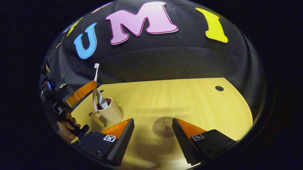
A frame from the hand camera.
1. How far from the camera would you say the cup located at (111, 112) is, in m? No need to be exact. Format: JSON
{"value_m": 0.22}
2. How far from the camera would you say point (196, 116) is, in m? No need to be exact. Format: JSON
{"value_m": 0.21}
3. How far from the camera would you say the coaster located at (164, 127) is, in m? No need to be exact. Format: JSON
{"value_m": 0.22}
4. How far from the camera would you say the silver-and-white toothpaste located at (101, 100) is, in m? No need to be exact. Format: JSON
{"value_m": 0.21}
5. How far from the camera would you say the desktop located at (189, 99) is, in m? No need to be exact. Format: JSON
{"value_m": 0.30}
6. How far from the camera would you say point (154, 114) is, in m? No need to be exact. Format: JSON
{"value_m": 0.27}
